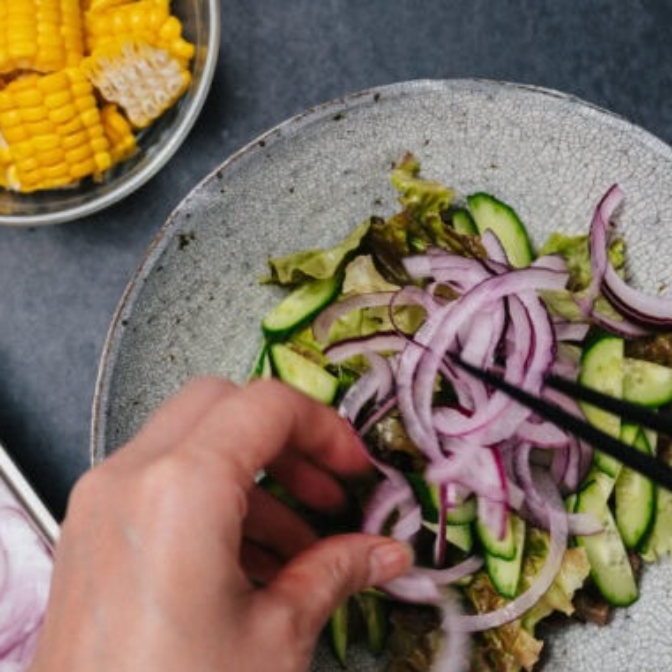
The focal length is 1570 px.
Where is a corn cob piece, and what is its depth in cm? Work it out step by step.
Pixel: (50, 131)
Endpoints: (32, 74), (67, 184)
Apparent span = √((67 − 32)² + (184 − 74)²) = 115 px
Actual span ≈ 4.3 cm
Depth = focal length × actual span ÷ apparent span = 1570 × 4.3 ÷ 115 = 58.7 cm
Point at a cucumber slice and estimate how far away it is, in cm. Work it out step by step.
Pixel: (607, 383)
Endpoints: (602, 336), (607, 473)
Apparent span = √((607 − 602)² + (473 − 336)²) = 137 px
Actual span ≈ 5.0 cm
Depth = focal length × actual span ÷ apparent span = 1570 × 5.0 ÷ 137 = 57.3 cm
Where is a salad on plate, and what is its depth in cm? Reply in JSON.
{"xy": [475, 440], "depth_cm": 56.0}
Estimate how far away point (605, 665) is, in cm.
57.6
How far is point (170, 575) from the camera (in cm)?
44.4
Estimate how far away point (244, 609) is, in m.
0.453
